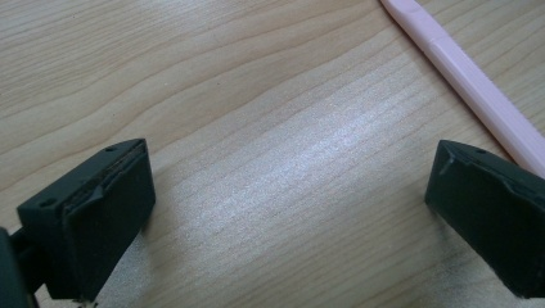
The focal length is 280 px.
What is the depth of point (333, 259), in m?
0.09
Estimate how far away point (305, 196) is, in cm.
9.7
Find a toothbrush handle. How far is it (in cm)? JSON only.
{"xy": [477, 86], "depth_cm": 11.4}
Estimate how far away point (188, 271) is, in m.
0.09
